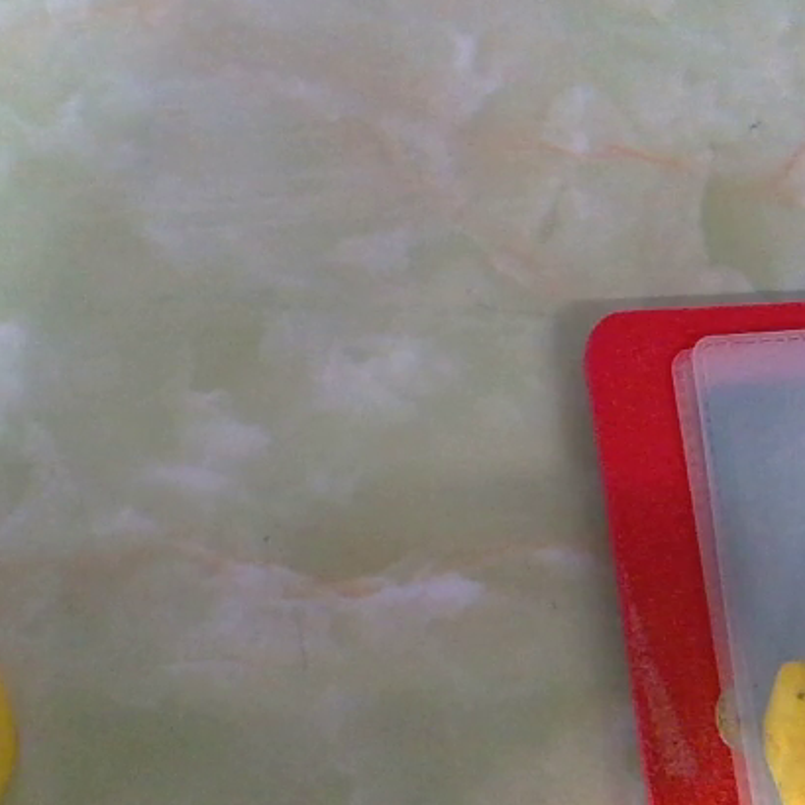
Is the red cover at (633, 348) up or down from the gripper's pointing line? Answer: Up
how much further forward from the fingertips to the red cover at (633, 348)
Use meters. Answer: Approx. 0.031 m
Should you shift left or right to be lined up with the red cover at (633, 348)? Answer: Right
